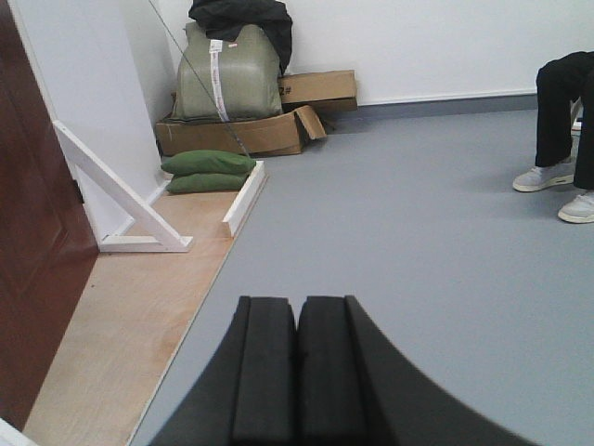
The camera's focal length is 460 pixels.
Answer this for the image: the spot at (474, 335) closer to the camera than the spot at (458, 227)? Reply YES or NO. -> YES
Answer this for the image: the spot at (148, 309) closer to the camera than the spot at (206, 177)? Reply YES or NO. -> YES
Answer this for the image: the spot at (481, 230) closer to the camera than the spot at (371, 179)? Reply YES or NO. -> YES
